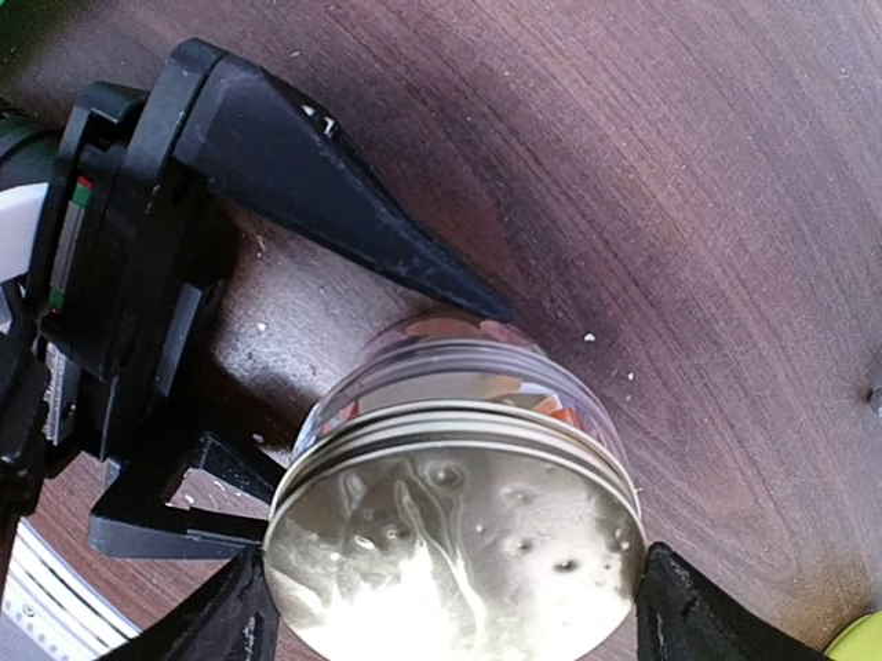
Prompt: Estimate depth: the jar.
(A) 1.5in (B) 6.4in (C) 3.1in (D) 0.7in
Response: (C)

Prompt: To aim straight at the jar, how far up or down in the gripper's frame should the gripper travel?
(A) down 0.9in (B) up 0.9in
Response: (B)

